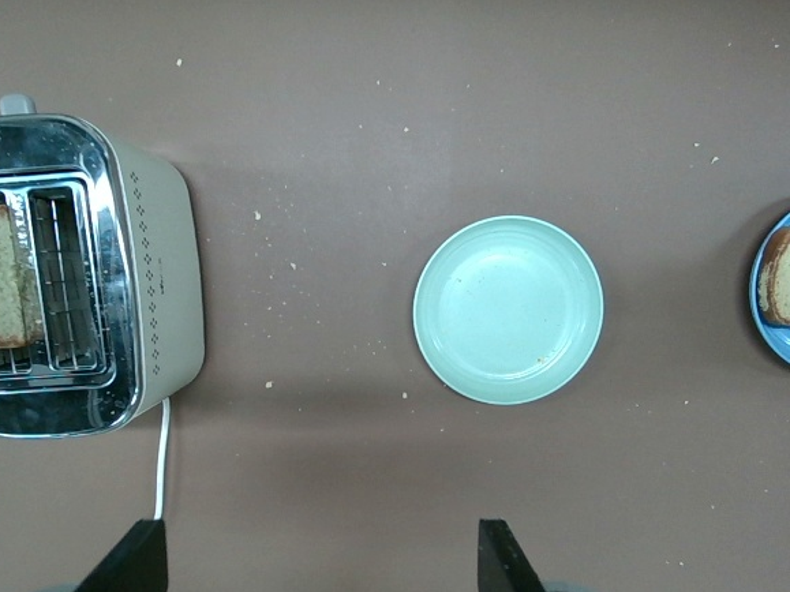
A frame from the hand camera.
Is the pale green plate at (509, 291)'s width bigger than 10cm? yes
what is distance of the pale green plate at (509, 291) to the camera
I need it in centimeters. approx. 56.5cm
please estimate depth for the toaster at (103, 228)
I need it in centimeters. approx. 39.1cm
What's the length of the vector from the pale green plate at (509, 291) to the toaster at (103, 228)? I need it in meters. approx. 0.394m
